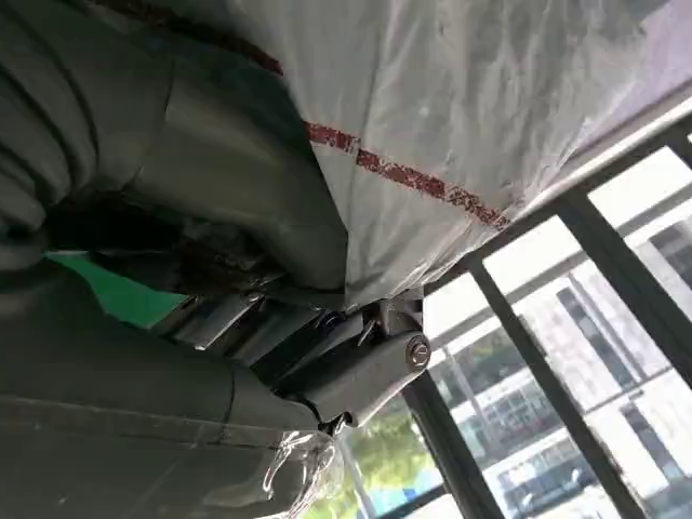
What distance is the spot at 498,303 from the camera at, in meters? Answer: about 2.071 m
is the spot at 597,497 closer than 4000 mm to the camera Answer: yes
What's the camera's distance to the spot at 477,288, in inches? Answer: about 84.4 in
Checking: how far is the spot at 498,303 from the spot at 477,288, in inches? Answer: about 4.9 in
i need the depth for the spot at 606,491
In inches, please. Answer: about 66.0 in
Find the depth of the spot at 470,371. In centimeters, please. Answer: about 201.1 cm
